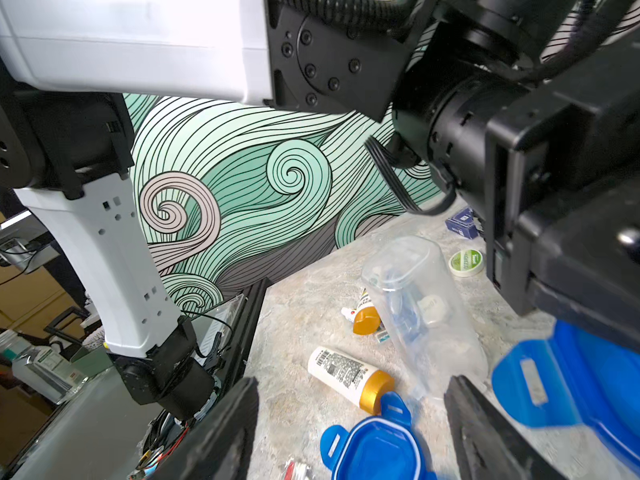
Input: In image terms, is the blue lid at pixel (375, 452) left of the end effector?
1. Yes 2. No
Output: 2.
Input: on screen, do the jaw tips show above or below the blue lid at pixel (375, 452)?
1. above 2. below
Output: 1.
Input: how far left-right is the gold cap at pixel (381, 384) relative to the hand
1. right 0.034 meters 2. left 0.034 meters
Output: 1.
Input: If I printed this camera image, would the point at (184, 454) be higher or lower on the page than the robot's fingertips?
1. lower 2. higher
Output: 1.
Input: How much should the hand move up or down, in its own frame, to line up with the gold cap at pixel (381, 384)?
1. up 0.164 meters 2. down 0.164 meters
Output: 2.
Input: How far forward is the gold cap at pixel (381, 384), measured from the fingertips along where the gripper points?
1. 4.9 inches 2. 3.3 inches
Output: 1.
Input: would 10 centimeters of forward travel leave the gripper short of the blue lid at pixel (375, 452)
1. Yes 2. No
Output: 2.
